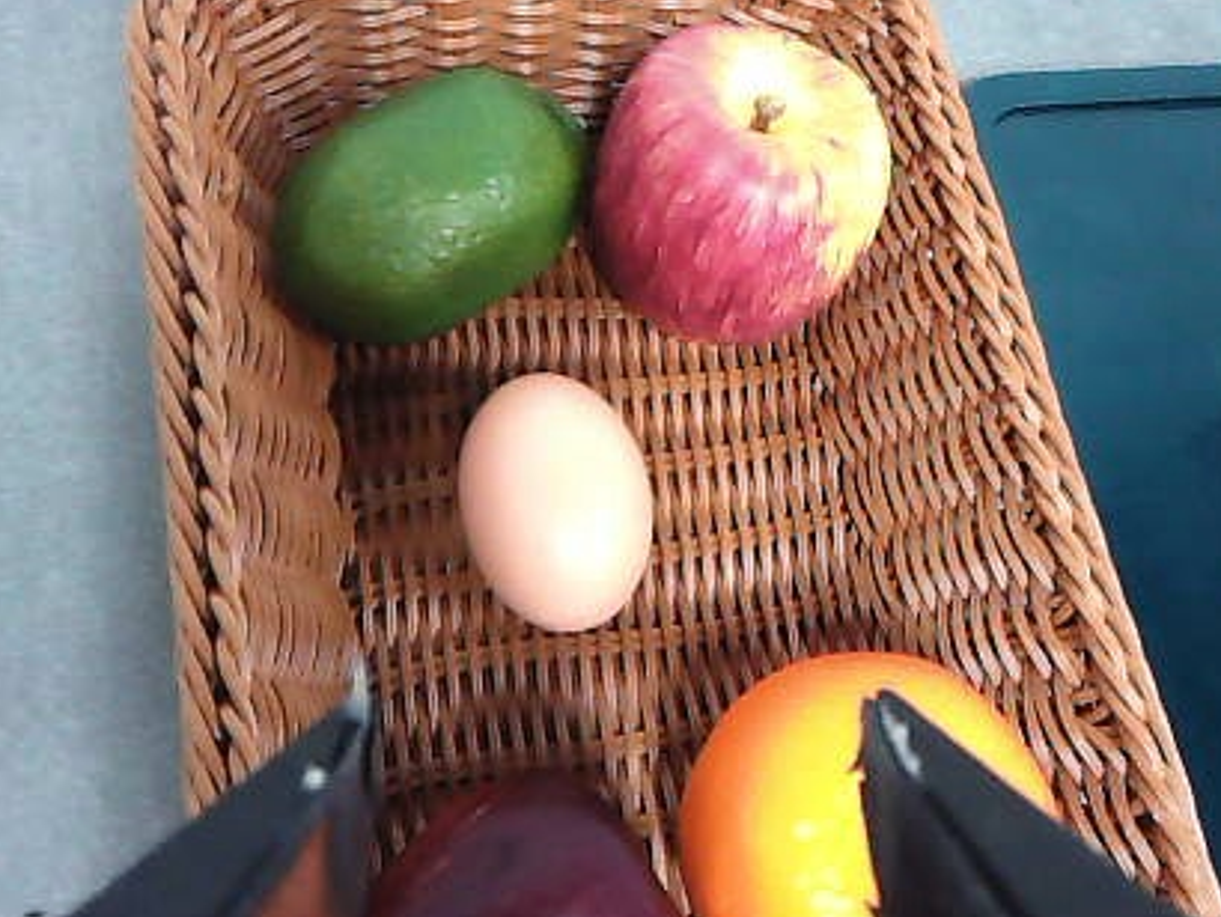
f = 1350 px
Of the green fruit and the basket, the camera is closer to the green fruit.
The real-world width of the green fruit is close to 2.0 inches.
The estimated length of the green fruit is 3.1 inches.
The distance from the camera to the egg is 11.7 inches.
